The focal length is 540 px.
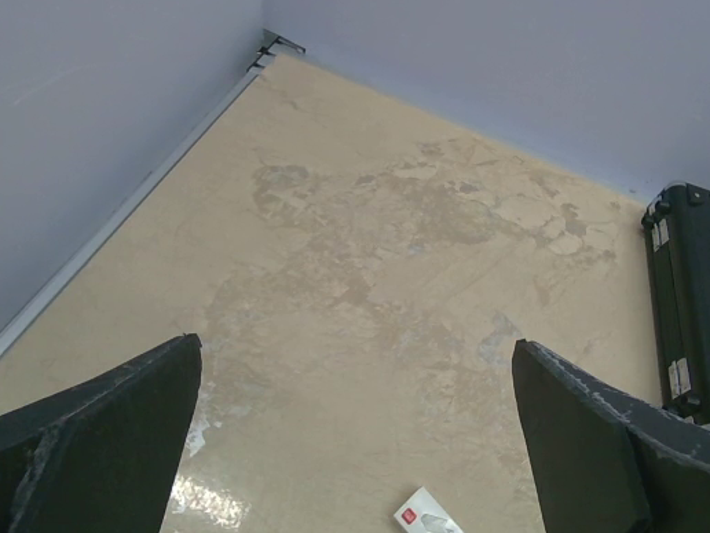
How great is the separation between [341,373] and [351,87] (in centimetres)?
37.0

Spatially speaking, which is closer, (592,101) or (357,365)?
(357,365)

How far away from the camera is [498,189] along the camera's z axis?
0.592 m

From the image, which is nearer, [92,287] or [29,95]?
[29,95]

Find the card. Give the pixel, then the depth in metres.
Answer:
(434, 532), 0.364 metres

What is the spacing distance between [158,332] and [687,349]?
1.469 feet

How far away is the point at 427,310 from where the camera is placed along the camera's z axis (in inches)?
19.10

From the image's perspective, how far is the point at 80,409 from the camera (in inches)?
3.70

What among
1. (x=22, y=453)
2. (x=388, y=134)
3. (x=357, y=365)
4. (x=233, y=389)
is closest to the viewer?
(x=22, y=453)

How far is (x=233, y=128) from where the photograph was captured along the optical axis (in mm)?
574

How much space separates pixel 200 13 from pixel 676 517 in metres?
0.591

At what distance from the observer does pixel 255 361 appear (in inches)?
16.99

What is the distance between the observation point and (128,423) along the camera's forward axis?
108 millimetres

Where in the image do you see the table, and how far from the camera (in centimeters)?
(391,274), 50.1 centimeters

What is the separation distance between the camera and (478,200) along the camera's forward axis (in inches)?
22.67

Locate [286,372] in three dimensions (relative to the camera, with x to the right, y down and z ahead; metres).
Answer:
(-0.054, 0.084, 0.430)

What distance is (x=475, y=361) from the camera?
0.464 m

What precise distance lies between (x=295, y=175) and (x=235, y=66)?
0.663 feet

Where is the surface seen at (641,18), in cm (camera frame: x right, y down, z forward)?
(28.3, -24.4, 50.7)
